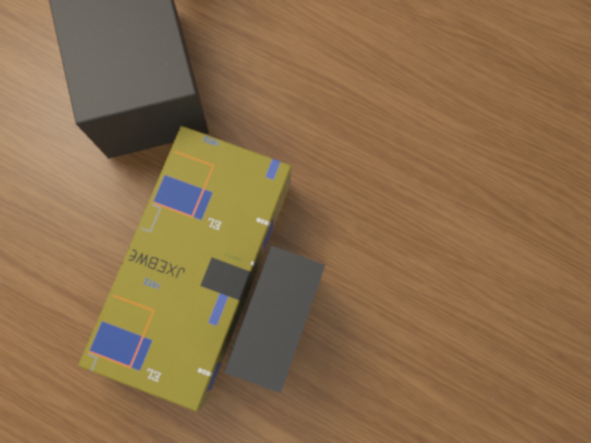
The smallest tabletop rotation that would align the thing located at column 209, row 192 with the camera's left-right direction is 70 deg.
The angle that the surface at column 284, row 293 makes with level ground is 0 deg.
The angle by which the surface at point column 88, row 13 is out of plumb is 90 deg.
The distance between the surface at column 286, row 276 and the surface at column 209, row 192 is 7.6 cm.
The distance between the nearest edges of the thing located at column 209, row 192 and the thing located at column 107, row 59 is 0.7 cm.
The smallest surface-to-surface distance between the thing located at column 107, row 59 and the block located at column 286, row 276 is 10.4 cm.
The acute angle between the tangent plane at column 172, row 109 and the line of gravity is 0 deg.
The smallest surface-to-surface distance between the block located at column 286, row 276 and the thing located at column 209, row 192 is 0.7 cm.
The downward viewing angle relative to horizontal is 78 deg.
